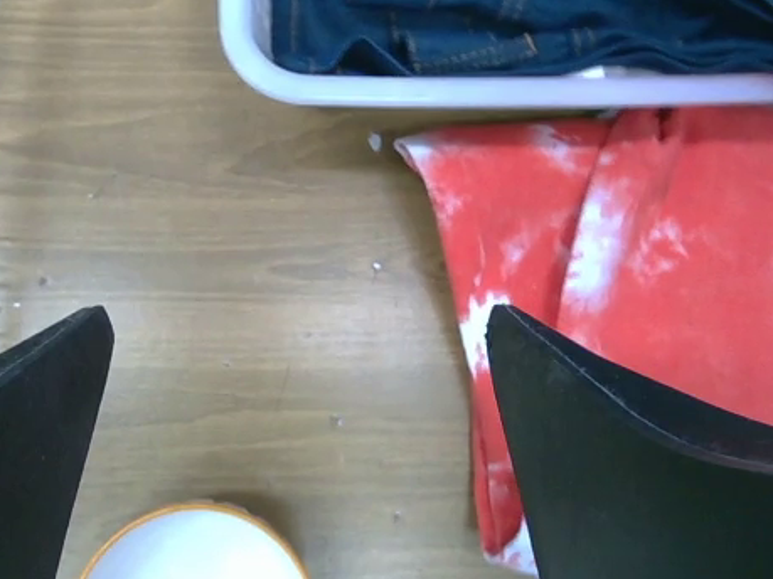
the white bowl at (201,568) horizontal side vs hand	left
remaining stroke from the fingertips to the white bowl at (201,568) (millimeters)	6
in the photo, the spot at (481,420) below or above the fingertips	below
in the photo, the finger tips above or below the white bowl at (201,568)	above
